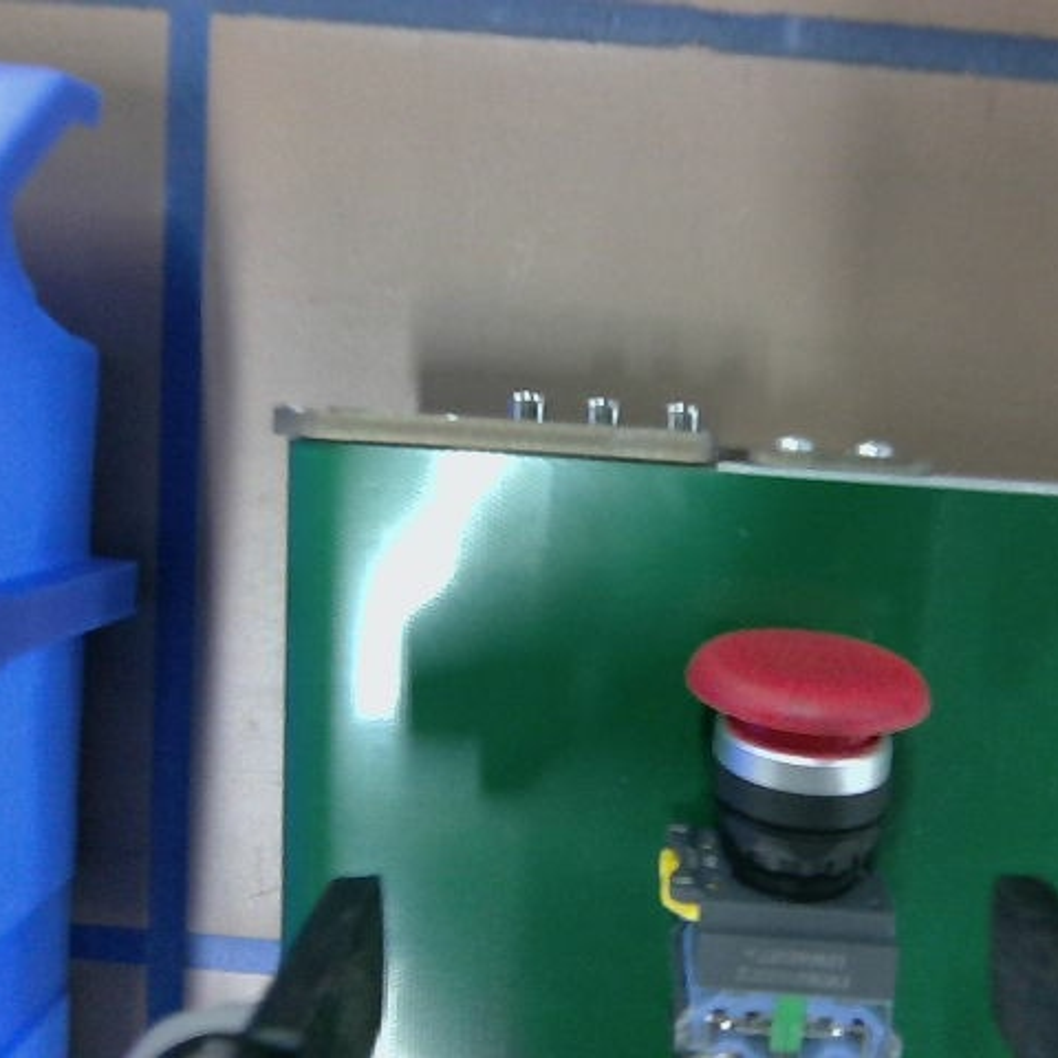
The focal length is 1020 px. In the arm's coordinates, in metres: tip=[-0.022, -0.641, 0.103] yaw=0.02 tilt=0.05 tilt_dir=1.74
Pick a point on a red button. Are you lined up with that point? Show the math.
Red button: pixel (801, 693)
Spot straight below the gripper: (687, 828)
Offset right in the picture ≈ 0.020 m
Offset up in the picture ≈ 0.029 m
Picture right, in the arm's axes = (cos(yaw), sin(yaw)) = (cos(0.02), sin(0.02)) = (1.000, 0.020)
Picture up, in the arm's axes = (-sin(yaw), cos(yaw)) = (-0.020, 1.000)
Move = offset right × picture right + offset up × picture up = 0.020 × (1.000, 0.020) + 0.029 × (-0.020, 1.000) = (0.019, 0.029) m
New position = tip + move = (-0.022, -0.641) + (0.019, 0.029) = (-0.003, -0.612) m
Length of the move = √(0.019² + 0.029²) = 0.035 m
Lined up (within 0.02 m)? 0.035 ≥ 0.02, so no
